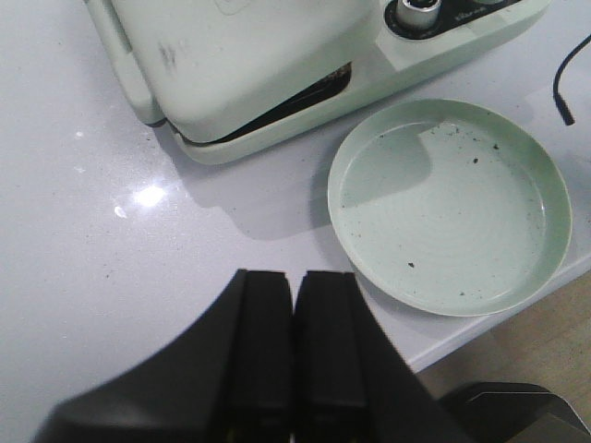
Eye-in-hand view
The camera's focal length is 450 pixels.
From the look of it, the point at (358, 341) is nine centimetres from the camera.
The depth of the point at (63, 412) is six centimetres.
Of the point at (103, 368) and the point at (490, 185), the one farther from the camera is the point at (490, 185).
Of the point at (230, 62) and the point at (476, 272), the more remote from the camera is the point at (476, 272).
